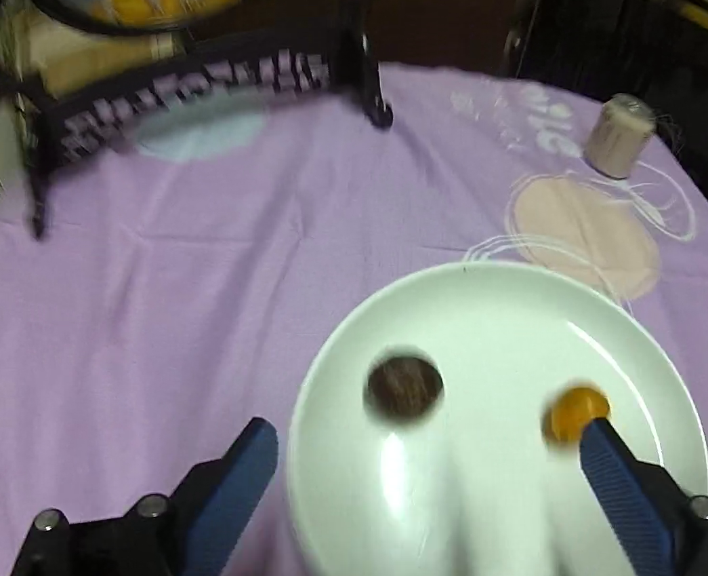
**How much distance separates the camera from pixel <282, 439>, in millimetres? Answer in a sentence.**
The camera is separated from pixel <282, 439> by 219 mm.

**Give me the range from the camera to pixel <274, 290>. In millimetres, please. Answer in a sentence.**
The camera sees pixel <274, 290> at a depth of 278 mm.

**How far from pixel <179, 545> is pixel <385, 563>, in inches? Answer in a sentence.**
Going straight from pixel <385, 563> to pixel <179, 545> covers 5.6 in.

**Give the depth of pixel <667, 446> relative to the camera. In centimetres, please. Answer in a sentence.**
The range from the camera to pixel <667, 446> is 20.0 cm.

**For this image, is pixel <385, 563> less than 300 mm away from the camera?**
Yes.

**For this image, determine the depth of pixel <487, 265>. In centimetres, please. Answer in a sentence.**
The depth of pixel <487, 265> is 25.9 cm.

